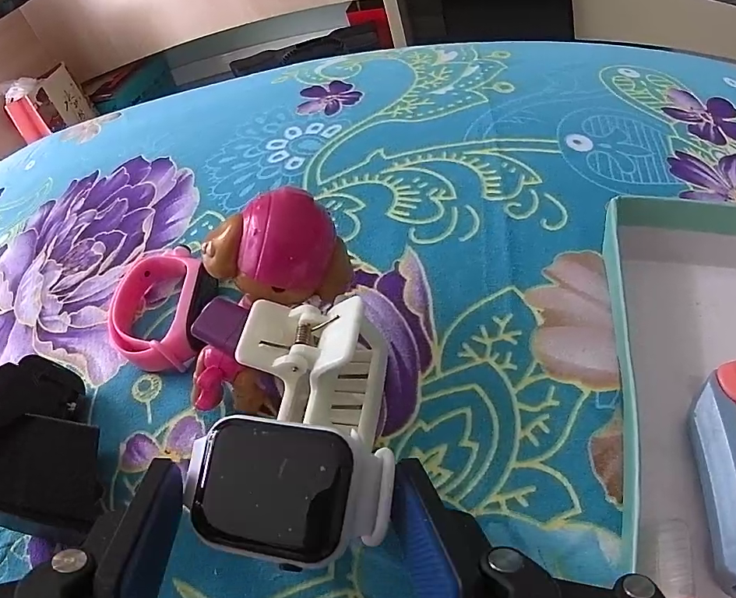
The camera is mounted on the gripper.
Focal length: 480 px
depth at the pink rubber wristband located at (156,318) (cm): 20.2
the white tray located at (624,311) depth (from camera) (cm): 12.9
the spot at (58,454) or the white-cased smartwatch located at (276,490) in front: white-cased smartwatch located at (276,490)
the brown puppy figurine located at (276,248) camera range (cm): 13.7
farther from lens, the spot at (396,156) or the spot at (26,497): spot at (396,156)
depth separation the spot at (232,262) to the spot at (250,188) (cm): 10.5
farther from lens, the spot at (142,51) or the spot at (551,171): spot at (142,51)
